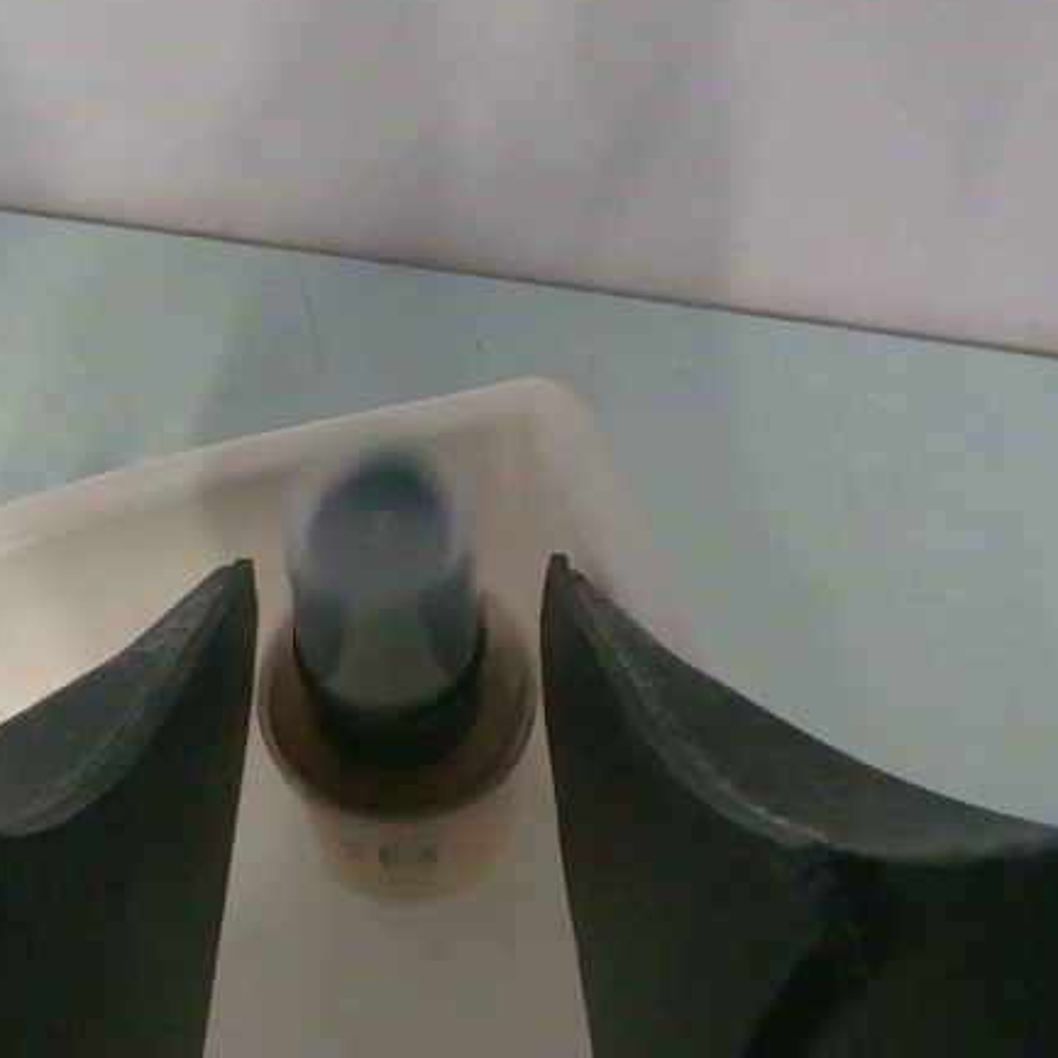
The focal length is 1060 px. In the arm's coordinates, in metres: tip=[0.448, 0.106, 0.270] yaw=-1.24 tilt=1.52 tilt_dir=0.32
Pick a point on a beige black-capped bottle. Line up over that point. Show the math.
Beige black-capped bottle: pixel (392, 621)
Spot straight below the gripper: (374, 966)
Offset right in the picture ≈ -0.002 m
Offset up in the picture ≈ -0.024 m (as if seen from straight overhead; perspective puts the point's pixel above the landing spot)
Picture right, in the arm's axes = (cos(yaw), sin(yaw)) = (cos(-1.24), sin(-1.24)) = (0.325, -0.946)
Picture up, in the arm's axes = (-sin(yaw), cos(yaw)) = (0.946, 0.325)
Move = offset right * picture right + offset up * picture up = -0.002 * (0.325, -0.946) + (-0.024) * (0.946, 0.325) = (-0.023, -0.006) m
New position = tip + move = (0.448, 0.106) + (-0.023, -0.006) = (0.425, 0.100) m
Distance to move = sqrt((-0.023)^2 + (-0.006)^2) = 0.024 m
Lined up before the move (within 0.02 m)? 0.024 >= 0.02, so no
